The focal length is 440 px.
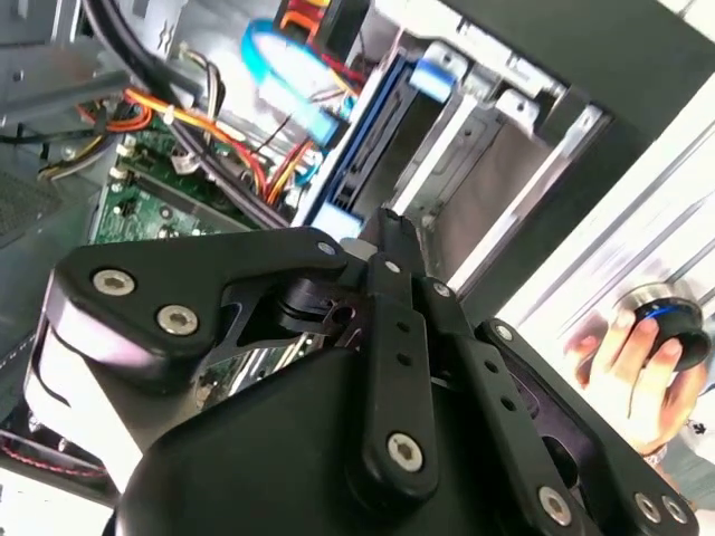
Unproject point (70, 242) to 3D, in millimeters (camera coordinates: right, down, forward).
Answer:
(-243, -19, 373)

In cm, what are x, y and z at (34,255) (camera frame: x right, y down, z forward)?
(-23.7, -0.7, 32.2)

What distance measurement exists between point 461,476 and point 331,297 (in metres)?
0.05

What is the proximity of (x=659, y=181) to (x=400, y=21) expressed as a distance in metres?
0.29

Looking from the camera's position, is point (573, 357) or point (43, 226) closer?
point (43, 226)

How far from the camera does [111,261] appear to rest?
0.08m

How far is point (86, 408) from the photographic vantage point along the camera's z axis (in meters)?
0.07

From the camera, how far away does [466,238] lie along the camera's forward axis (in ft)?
0.94

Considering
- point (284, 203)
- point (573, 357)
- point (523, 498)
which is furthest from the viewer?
point (573, 357)

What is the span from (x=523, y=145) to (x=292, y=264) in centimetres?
20.9

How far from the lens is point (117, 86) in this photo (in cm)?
28.9

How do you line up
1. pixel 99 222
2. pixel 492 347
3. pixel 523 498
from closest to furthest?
pixel 523 498 < pixel 492 347 < pixel 99 222

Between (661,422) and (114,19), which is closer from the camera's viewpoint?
(114,19)

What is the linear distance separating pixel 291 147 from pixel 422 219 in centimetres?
12.3

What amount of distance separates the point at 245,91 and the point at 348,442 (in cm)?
32.1

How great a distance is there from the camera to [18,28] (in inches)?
10.10

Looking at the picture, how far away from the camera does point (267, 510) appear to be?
0.182 feet

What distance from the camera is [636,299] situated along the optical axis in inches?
15.19

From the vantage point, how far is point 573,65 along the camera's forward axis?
155 millimetres

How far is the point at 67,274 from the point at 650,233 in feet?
1.37

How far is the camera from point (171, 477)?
2.12 inches

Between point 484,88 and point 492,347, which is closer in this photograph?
point 492,347

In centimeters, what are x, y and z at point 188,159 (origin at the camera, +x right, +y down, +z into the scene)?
(-12.8, -8.1, 33.5)
